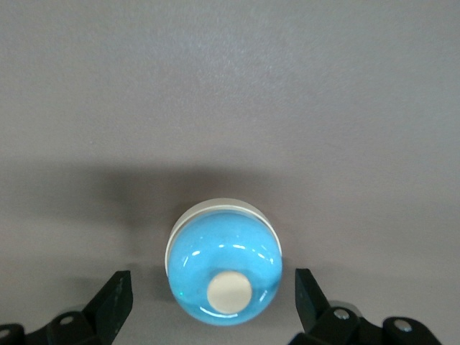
Compared with the fingertips, the bell sits off to the side by 0.7 centimetres to the right.
